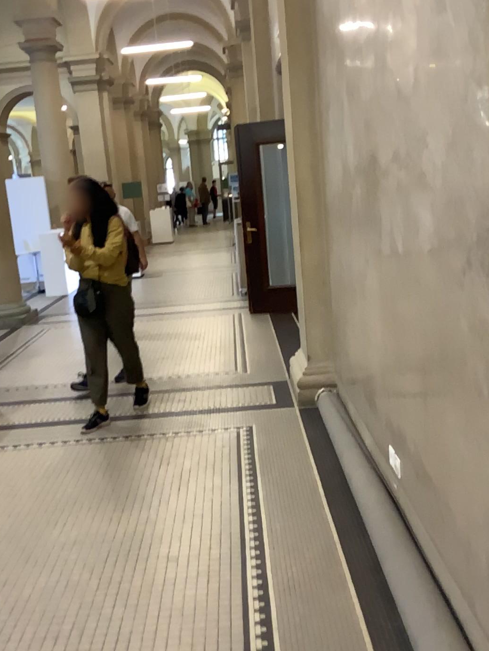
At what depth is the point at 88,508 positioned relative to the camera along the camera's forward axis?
371cm

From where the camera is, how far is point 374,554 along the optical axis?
2971 mm

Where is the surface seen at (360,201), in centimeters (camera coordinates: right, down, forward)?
(56, -60, 362)

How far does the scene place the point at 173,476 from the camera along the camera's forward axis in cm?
403

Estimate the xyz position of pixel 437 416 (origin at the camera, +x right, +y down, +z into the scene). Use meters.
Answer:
(0.62, 0.29, 2.44)

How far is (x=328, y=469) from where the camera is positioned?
3.98 meters

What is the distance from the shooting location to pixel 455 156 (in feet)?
6.52

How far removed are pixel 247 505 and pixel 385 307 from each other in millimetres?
1187

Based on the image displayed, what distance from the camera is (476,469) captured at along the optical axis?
6.59 feet

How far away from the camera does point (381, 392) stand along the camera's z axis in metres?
3.46

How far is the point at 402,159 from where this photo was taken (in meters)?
2.61

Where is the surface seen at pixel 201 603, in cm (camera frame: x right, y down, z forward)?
(-16, 104, 279)

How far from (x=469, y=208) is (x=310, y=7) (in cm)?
276

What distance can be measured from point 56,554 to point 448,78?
2.49m

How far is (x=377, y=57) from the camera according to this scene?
285 cm
